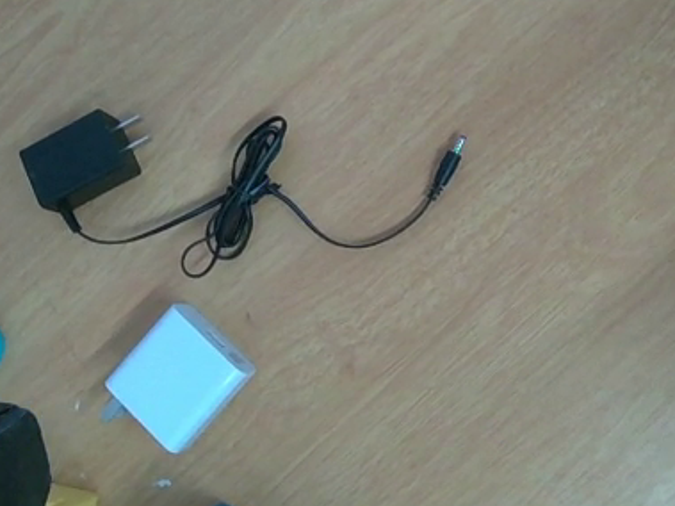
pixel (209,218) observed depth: 14.6 inches
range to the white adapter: 13.2 inches
